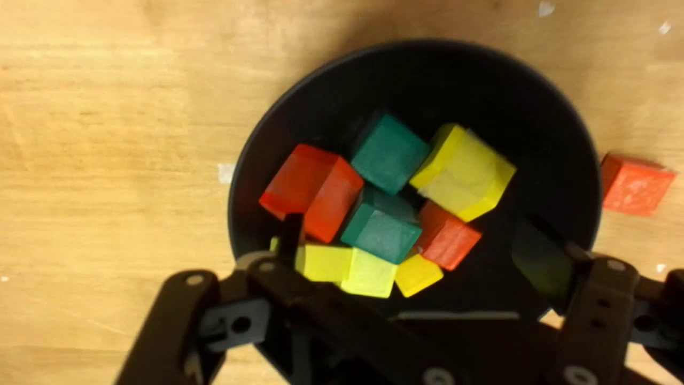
Can you tell whether the green block located at (390, 153) is broader than 0.02 metres? (yes/no)
Yes
